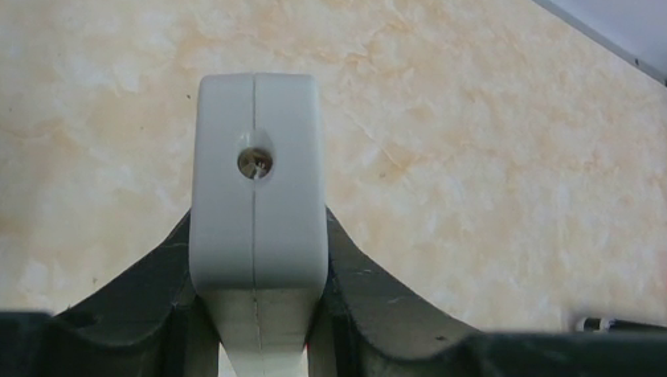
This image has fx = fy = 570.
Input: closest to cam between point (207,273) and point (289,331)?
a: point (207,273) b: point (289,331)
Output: a
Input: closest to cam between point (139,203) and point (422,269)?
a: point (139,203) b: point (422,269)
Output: a
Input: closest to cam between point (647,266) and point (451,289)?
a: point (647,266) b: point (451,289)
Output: b
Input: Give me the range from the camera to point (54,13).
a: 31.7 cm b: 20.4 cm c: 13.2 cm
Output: a
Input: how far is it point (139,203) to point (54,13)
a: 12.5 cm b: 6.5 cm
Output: a
